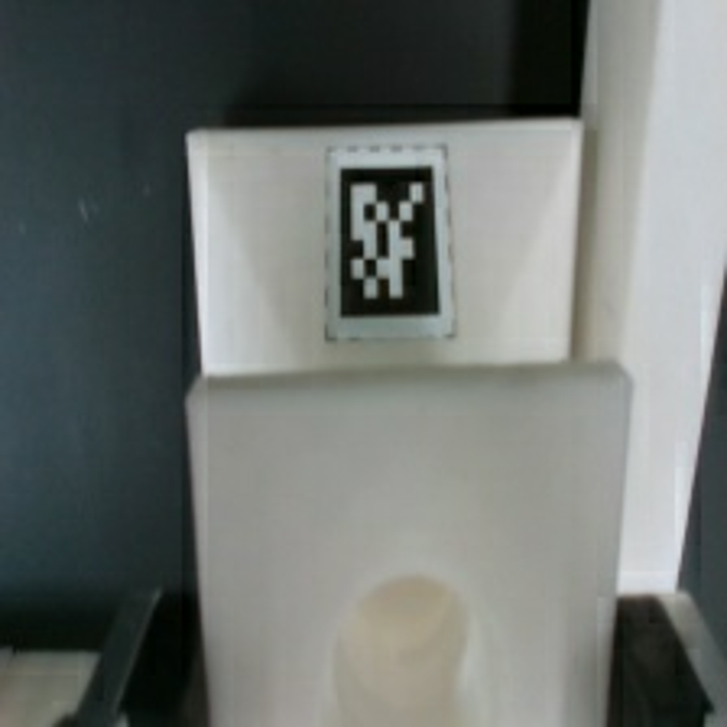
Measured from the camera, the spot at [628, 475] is 112 millimeters away.
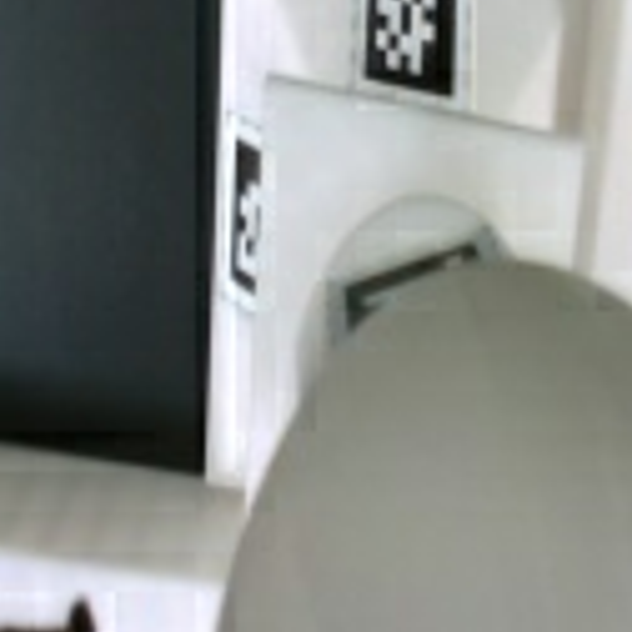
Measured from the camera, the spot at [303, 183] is 147 millimeters away.
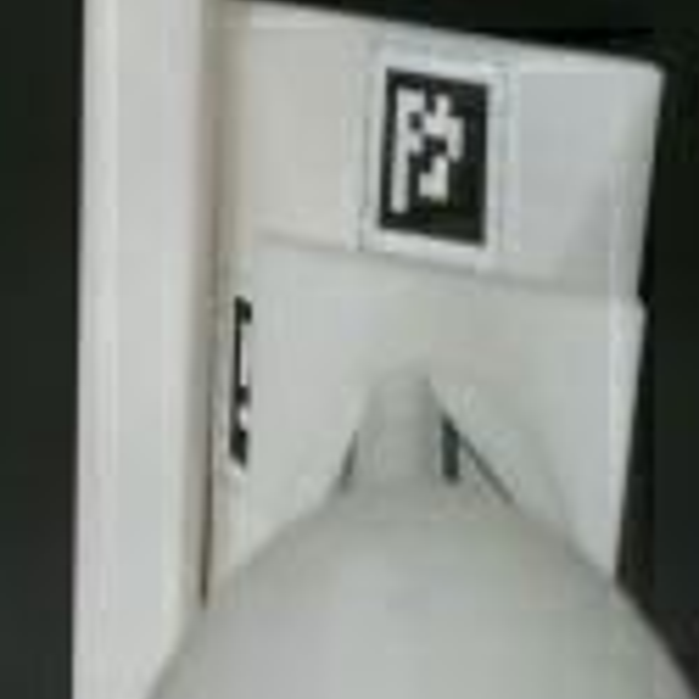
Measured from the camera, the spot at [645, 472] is 194 millimeters away.
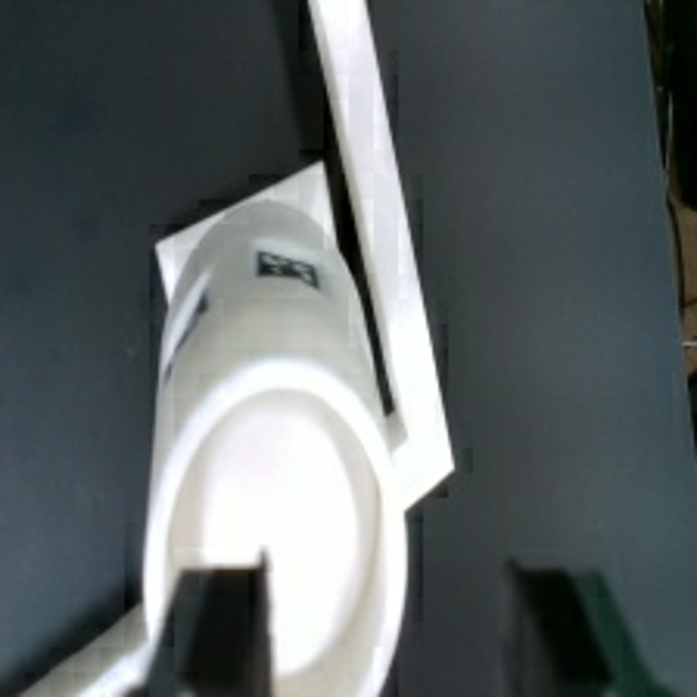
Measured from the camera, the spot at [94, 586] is 260 millimeters away.
